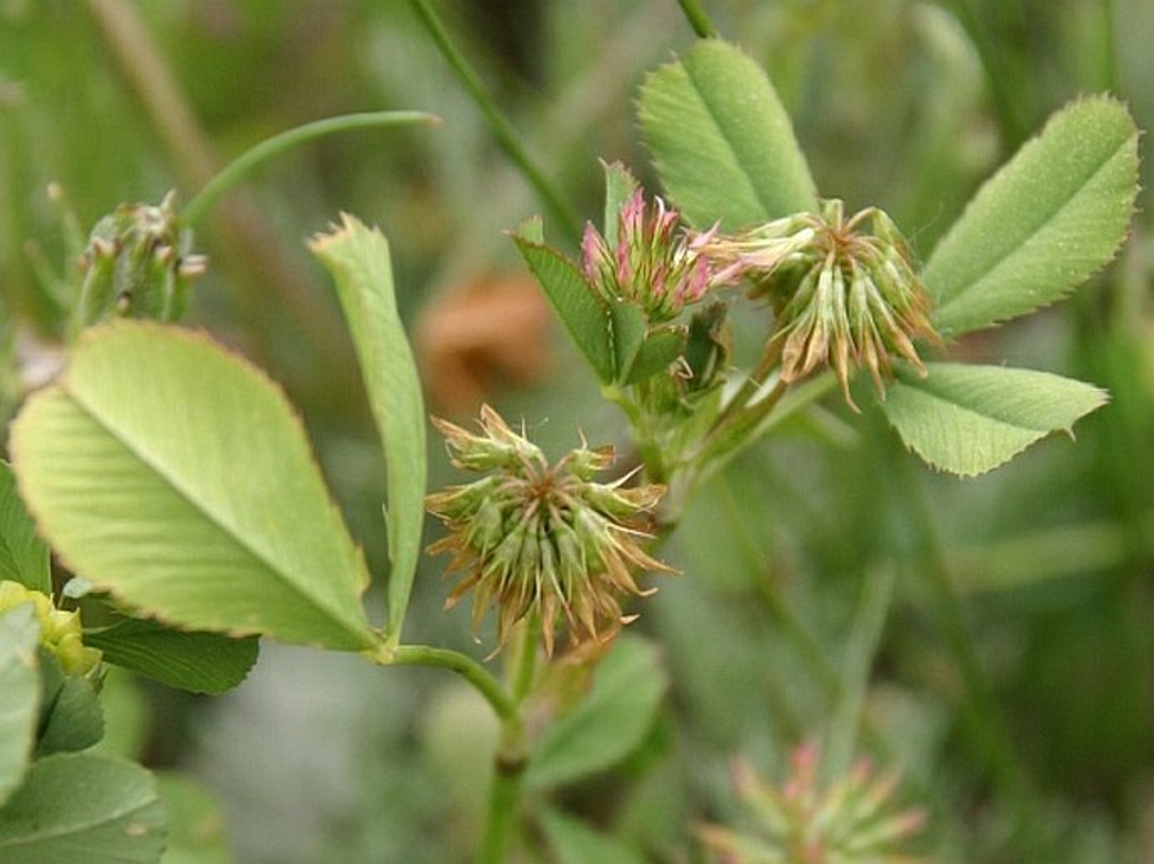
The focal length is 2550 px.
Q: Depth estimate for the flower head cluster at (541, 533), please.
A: roughly 10.7 centimetres
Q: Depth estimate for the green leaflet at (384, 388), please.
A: roughly 10.6 centimetres
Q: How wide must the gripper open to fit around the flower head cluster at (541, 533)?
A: roughly 1.2 centimetres
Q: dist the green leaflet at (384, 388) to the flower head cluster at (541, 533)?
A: roughly 0.9 centimetres
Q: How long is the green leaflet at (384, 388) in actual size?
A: roughly 1.8 centimetres
